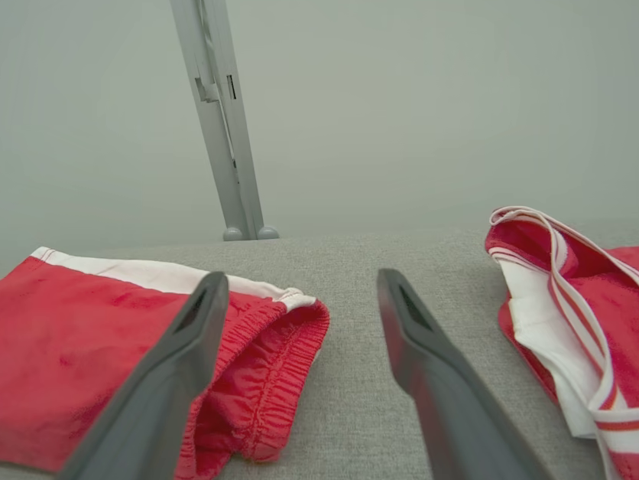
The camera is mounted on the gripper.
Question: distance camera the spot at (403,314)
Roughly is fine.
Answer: About 90 mm.

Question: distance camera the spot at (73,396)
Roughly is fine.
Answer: About 161 mm.

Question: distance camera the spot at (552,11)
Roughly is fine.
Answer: About 516 mm.

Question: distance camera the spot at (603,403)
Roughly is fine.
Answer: About 159 mm.

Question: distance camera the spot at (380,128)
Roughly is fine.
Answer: About 599 mm.

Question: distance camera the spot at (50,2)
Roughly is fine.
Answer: About 533 mm.

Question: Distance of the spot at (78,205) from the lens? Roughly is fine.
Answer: Maybe 697 mm.

